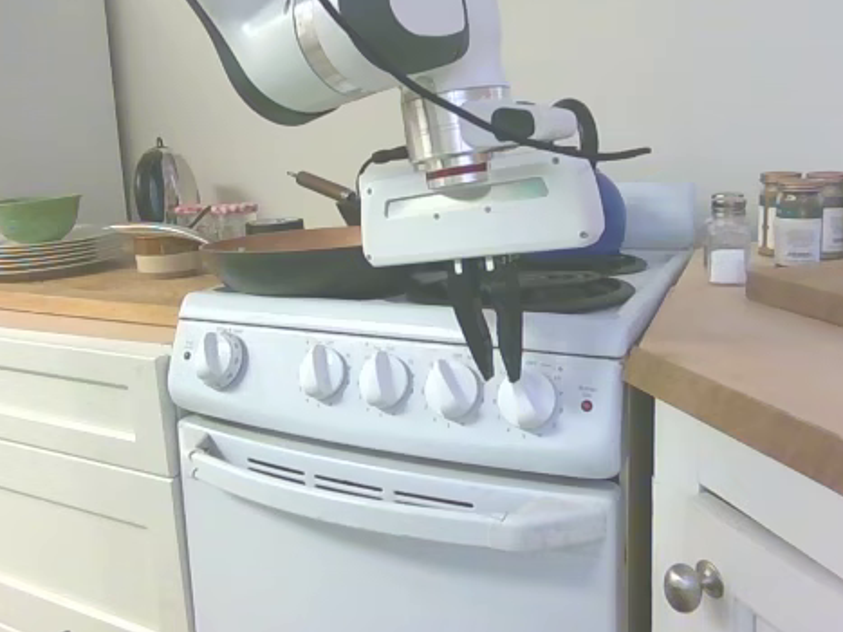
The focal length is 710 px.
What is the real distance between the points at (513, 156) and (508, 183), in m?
0.03
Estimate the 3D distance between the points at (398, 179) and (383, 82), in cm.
12.2
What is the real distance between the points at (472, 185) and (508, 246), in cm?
5.5
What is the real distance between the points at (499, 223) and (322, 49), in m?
0.18
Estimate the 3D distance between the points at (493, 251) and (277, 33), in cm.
22.2
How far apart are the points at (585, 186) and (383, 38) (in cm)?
17.5
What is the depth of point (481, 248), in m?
0.55
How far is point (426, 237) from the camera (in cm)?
56.9
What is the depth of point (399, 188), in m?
0.58
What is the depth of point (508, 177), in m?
0.53
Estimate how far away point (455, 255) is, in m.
0.56
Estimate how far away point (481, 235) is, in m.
0.54
